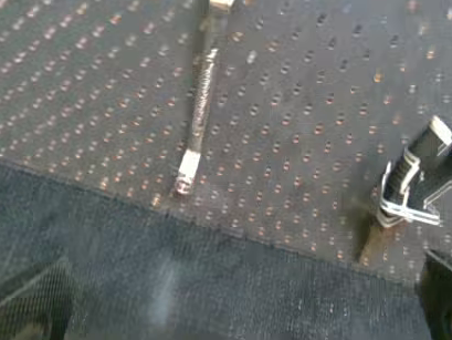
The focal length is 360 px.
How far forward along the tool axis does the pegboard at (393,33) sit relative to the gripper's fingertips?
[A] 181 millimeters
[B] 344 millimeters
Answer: [A] 181 millimeters
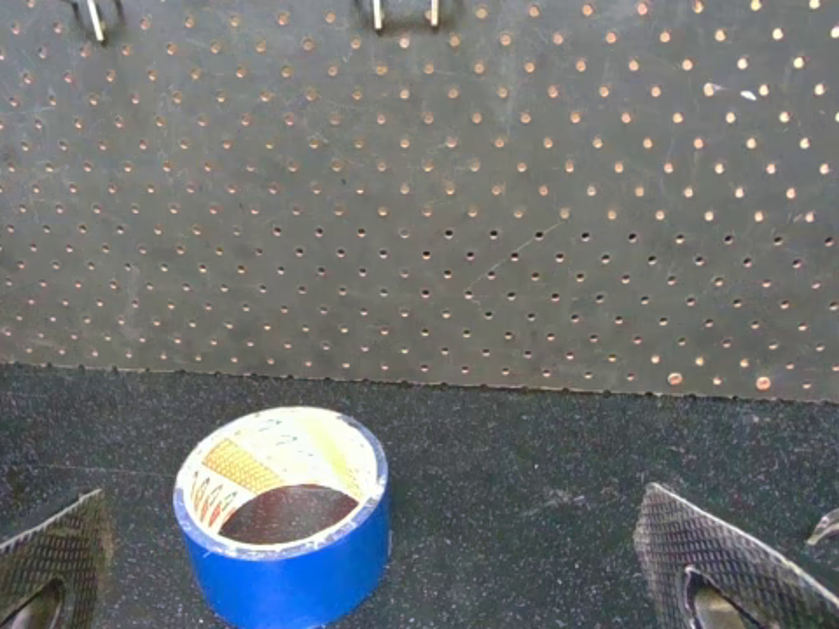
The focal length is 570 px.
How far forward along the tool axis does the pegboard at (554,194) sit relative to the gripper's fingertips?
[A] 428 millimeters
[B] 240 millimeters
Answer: [B] 240 millimeters
